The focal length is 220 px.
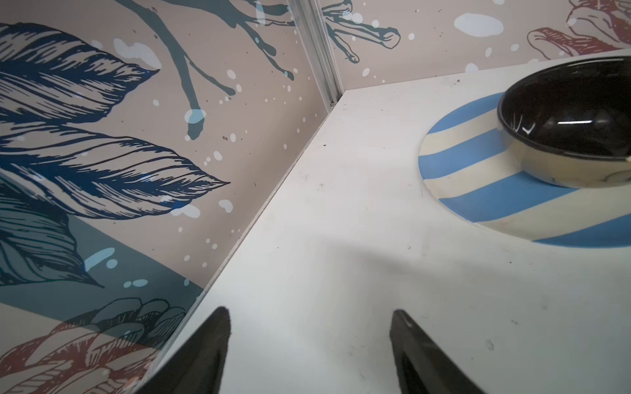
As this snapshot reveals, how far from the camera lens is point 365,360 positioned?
170 mm

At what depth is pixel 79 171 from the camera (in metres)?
0.227

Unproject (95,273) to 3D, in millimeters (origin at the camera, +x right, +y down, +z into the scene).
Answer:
(-243, 85, 249)

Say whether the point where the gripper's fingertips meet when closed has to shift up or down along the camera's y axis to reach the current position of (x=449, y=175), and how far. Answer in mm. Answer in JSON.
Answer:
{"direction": "up", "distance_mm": 67}

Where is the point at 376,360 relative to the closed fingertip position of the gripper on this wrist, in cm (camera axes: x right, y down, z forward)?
(4.9, 6.9, 7.2)

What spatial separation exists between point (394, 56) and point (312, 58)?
16.0 centimetres

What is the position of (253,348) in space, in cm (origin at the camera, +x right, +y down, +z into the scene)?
(-5.5, 14.0, 21.2)

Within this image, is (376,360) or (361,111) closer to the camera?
(376,360)

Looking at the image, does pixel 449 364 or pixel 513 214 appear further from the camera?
pixel 513 214

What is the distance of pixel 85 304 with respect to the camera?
246mm

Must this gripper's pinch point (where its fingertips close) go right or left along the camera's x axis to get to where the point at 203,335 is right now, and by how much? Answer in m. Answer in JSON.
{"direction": "left", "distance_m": 0.038}

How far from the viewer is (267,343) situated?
0.210 meters

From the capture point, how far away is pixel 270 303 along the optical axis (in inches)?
9.24

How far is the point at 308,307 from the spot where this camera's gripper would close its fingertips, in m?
0.132

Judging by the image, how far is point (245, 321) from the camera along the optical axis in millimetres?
233

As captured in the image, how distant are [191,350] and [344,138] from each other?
0.344 m

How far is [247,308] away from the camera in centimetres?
24.2

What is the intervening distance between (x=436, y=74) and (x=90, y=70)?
48.5cm

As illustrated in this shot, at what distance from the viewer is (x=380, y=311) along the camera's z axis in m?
0.187

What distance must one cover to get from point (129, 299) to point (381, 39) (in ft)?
1.765

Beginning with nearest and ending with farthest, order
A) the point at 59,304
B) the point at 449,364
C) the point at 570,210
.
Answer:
the point at 449,364, the point at 570,210, the point at 59,304

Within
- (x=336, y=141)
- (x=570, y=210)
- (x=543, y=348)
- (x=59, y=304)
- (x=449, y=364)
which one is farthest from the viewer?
(x=336, y=141)

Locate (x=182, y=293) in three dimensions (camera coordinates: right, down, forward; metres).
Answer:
(-0.188, 0.138, 0.324)

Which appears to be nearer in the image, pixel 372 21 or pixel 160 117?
pixel 160 117

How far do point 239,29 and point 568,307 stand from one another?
0.455 m

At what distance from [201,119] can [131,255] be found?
7.35 inches

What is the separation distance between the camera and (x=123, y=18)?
0.235 meters
